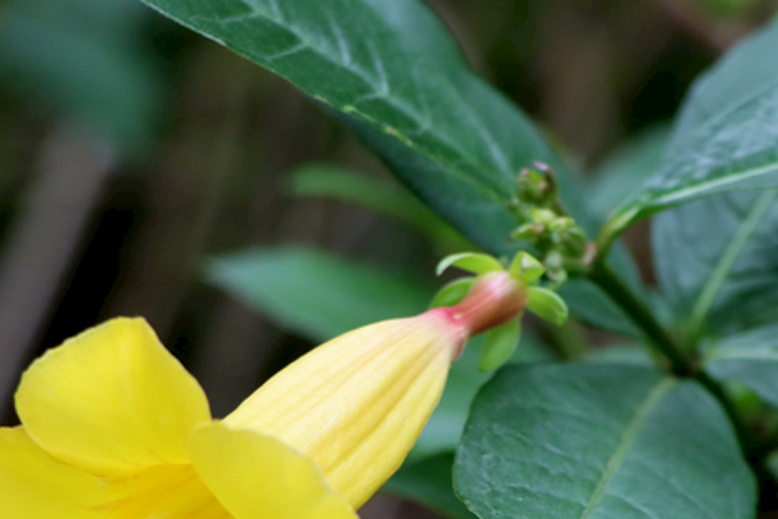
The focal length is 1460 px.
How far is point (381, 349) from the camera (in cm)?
15.7
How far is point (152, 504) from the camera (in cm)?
16.6
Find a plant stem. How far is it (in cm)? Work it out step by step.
Position in the image: (672, 353)
Endpoints: (595, 264), (765, 453)
Apparent size = sqrt((765 - 595)**2 + (453 - 264)**2) = 254 px
Real size ~ 3.1 cm
Distance = focal length * real size / apparent size = 1460 * 3.1 / 254 = 17.8 cm
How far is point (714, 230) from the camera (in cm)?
18.9
